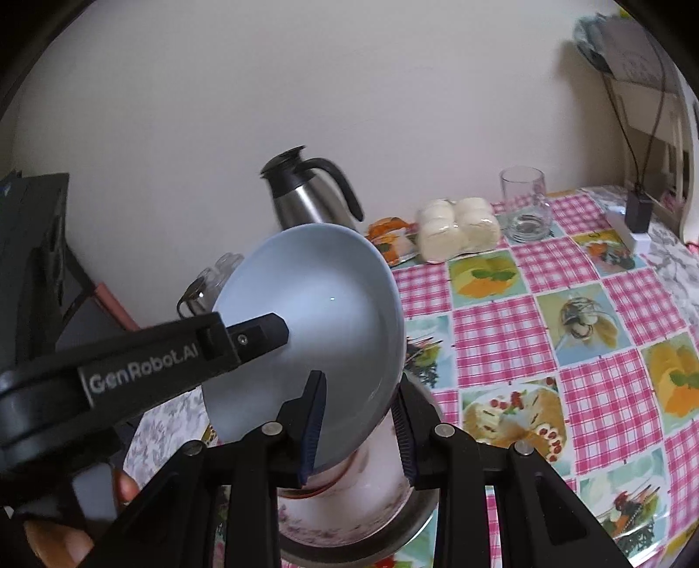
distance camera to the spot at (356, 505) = 20.0 cm
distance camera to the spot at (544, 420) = 20.5 cm
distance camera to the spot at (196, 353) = 6.1 cm
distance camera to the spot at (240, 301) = 15.2 cm
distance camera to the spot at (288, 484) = 6.2 cm
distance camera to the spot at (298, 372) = 15.0 cm
